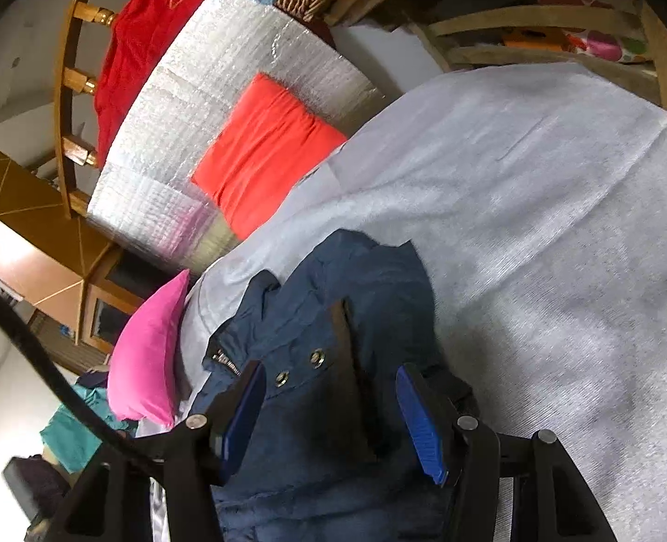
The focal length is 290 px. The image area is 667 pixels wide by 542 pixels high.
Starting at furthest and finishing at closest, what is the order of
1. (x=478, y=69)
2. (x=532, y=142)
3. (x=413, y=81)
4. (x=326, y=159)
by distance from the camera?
(x=413, y=81), (x=326, y=159), (x=478, y=69), (x=532, y=142)

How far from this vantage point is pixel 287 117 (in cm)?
65.9

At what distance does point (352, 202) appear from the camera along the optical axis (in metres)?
0.370

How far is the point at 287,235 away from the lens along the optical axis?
1.652ft

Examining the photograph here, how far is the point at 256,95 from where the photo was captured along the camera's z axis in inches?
26.52

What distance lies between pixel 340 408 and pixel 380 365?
1.46 inches

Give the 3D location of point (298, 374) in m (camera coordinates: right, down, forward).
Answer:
(-0.027, 0.079, 0.209)

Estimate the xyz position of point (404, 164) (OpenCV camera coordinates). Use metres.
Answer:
(0.091, -0.137, 0.341)

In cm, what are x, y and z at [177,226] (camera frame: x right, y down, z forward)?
(-57.4, -17.4, 93.8)

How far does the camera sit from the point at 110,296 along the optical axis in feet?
2.637

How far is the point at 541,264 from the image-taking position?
156 millimetres

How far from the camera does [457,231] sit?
226mm

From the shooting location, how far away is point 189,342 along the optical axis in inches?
24.11

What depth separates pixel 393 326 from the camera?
6.97 inches

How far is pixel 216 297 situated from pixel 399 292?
52.4 centimetres

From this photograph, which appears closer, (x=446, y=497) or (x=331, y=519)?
(x=446, y=497)

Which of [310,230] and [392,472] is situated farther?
[310,230]

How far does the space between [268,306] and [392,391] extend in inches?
9.36

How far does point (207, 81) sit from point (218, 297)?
64.2 cm

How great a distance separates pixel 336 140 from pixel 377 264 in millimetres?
531

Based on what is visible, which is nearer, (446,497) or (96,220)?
(446,497)

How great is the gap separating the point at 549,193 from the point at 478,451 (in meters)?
0.201

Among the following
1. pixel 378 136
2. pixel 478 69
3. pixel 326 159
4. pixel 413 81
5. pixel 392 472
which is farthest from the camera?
pixel 413 81
